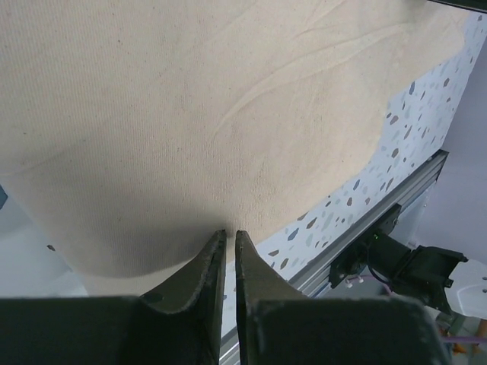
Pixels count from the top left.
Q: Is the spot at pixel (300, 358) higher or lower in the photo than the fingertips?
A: lower
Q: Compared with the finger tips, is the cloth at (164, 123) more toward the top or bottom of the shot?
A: top
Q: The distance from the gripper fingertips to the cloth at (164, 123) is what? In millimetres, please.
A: 62 mm
